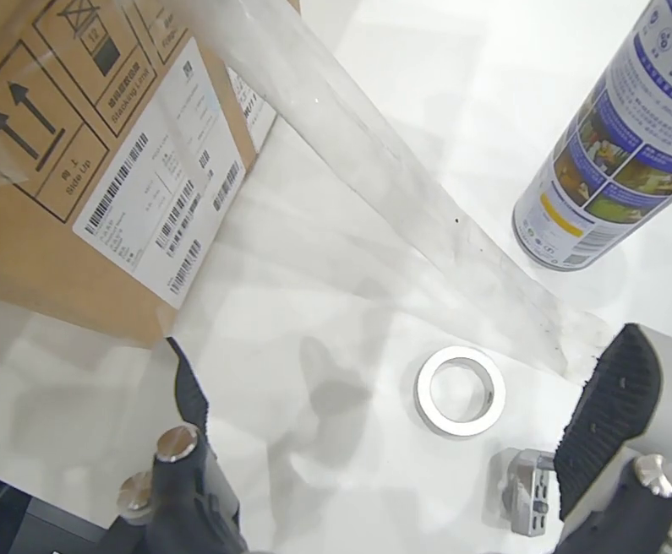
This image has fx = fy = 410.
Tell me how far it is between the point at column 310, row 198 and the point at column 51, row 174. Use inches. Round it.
That's roughly 6 inches.
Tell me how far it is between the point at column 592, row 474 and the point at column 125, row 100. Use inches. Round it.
That's roughly 8 inches.
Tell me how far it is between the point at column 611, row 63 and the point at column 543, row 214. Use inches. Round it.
That's roughly 3 inches.
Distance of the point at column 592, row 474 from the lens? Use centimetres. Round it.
It's roughly 7 centimetres from the lens.
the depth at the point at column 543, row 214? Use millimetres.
It's roughly 219 millimetres from the lens.
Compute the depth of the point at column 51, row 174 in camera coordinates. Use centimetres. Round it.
It's roughly 14 centimetres from the lens.
